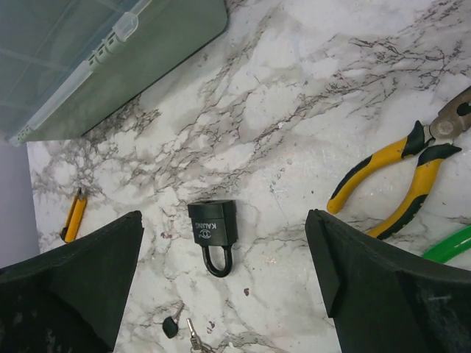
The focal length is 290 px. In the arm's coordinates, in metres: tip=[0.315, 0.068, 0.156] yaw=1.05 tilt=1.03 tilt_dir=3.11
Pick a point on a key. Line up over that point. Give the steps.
Key: pixel (171, 323)
Where the gripper would land: (329, 197)
Gap right in the image ≈ -0.230 m
Gap up in the image ≈ -0.184 m
Image right, in the arm's axes = (cos(yaw), sin(yaw)) = (cos(1.05), sin(1.05)) = (0.498, 0.867)
Image up, in the arm's axes = (-sin(yaw), cos(yaw)) = (-0.867, 0.498)
Move = gap right * image right + gap up * image up = -0.230 * (0.498, 0.867) + (-0.184) * (-0.867, 0.498) = (0.045, -0.291) m
New position = tip + move = (0.315, 0.068) + (0.045, -0.291) = (0.360, -0.223) m
Distance to move = sqrt(0.045^2 + (-0.291)^2) = 0.294 m
Lined up already (within 0.02 m)? 0.294 >= 0.02, so no
